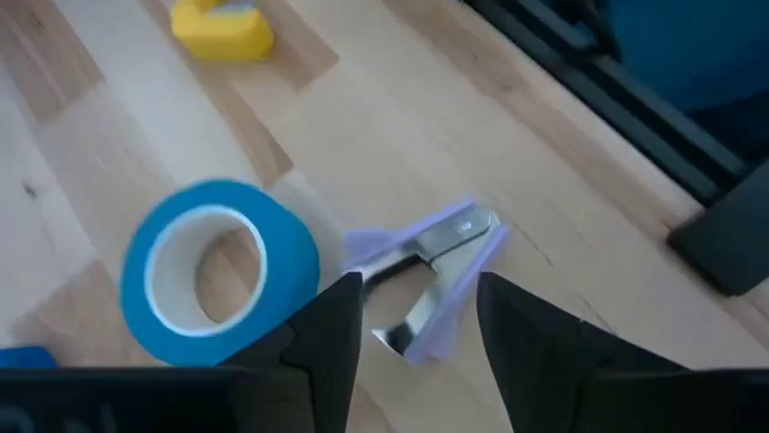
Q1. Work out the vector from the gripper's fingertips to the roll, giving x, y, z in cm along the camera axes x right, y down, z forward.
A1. (-6.6, -2.4, 2.0)

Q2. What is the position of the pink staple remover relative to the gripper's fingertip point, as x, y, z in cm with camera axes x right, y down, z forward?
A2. (1.3, -1.3, 2.2)

